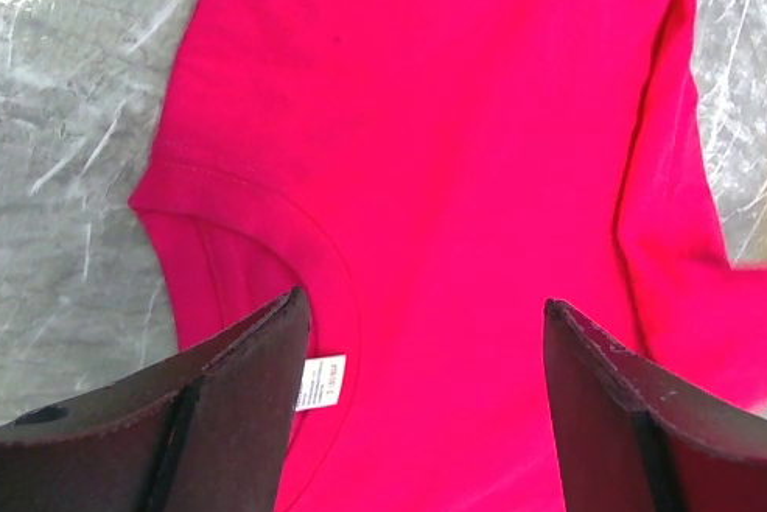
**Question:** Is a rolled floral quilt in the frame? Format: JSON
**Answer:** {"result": false}

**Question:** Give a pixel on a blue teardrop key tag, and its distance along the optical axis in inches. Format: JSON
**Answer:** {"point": null, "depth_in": null}

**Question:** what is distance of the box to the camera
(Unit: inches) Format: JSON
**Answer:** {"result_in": null}

